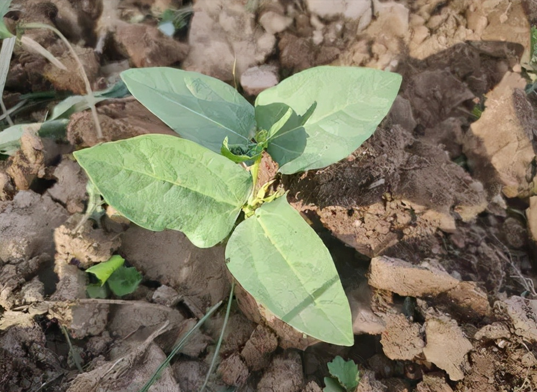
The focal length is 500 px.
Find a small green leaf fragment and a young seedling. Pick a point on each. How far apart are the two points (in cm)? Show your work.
Small green leaf fragment: at (106, 268), depth: about 22.2 cm
Young seedling: at (228, 190), depth: about 20.0 cm
Offset across the image: about 6.6 cm
Depth offset = 22.2 - 20.0 = 2.2 cm
Total distance = sqrt(offset across the image^2 + depth offset^2) = sqrt(6.6^2 + 2.2^2) = 7.0 cm
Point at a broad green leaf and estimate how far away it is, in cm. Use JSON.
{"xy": [169, 184], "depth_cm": 18.5}
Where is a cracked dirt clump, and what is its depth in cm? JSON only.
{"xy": [83, 243], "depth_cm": 22.6}
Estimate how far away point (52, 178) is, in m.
0.24
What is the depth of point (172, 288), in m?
0.23
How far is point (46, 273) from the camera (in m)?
0.23
